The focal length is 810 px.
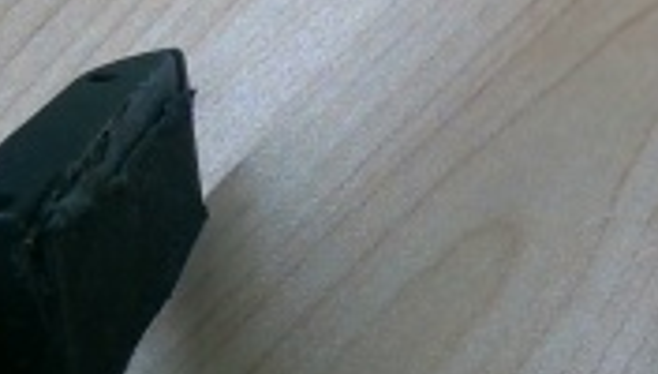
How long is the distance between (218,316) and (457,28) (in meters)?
0.050

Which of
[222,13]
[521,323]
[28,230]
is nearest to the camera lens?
[28,230]

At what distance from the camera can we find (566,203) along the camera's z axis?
10.1cm

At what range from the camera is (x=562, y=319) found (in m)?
0.097

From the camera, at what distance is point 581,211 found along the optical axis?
3.97 inches

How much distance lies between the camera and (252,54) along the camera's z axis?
4.50 inches

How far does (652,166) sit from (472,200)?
0.079ft

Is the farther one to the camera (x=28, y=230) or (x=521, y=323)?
(x=521, y=323)

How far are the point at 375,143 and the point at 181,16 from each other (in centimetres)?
3.4

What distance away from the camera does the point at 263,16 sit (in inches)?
4.57

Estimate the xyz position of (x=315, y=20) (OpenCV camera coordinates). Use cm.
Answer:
(-0.2, -2.4, 11.5)

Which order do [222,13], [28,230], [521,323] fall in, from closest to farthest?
[28,230] < [521,323] < [222,13]

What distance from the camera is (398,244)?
0.102m

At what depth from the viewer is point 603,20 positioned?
10.9cm

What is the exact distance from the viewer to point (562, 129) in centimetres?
10.5

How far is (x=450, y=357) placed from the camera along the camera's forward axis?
9.7 cm

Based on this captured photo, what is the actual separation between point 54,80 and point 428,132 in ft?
0.171

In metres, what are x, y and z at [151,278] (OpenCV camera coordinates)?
(-0.017, 0.009, 0.083)

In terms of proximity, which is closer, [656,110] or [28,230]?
[28,230]

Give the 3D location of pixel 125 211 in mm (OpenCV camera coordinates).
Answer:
(-18, 2, 76)

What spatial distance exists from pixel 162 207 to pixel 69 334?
0.021 meters

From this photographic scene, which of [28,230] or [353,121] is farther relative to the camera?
[353,121]
